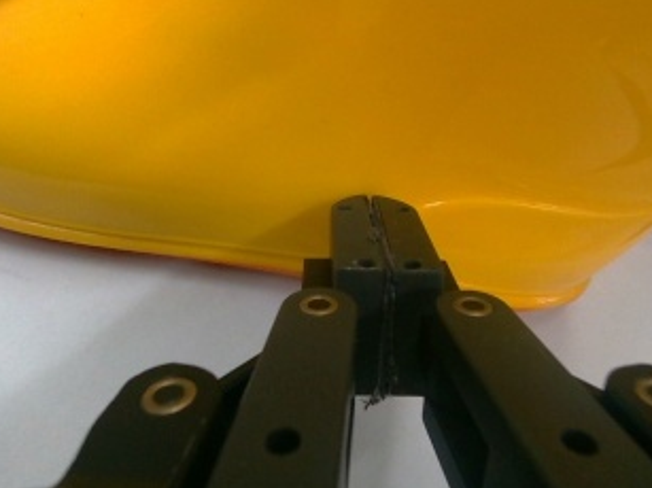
(1) Point [648, 329] or point [527, 346], which one's closer?
Solution: point [527, 346]
(2) how much deeper in the frame is point [26, 234] than point [359, 270]
Solution: 0.031 meters
(3) Now determine: point [330, 181] or point [500, 452], which is farther from the camera?
Solution: point [330, 181]
(4) How far from point [359, 270] is point [500, 452]?
Solution: 0.037 meters
(5) Report the depth value at point [94, 306].
Solution: 0.108 meters
